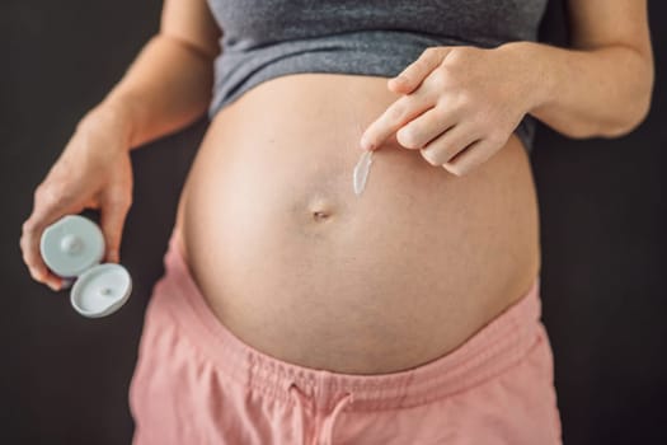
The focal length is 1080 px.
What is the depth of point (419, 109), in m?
0.829
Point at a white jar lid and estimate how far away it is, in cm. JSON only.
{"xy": [84, 265], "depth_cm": 91.7}
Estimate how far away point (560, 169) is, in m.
1.169
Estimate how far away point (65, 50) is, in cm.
117.7
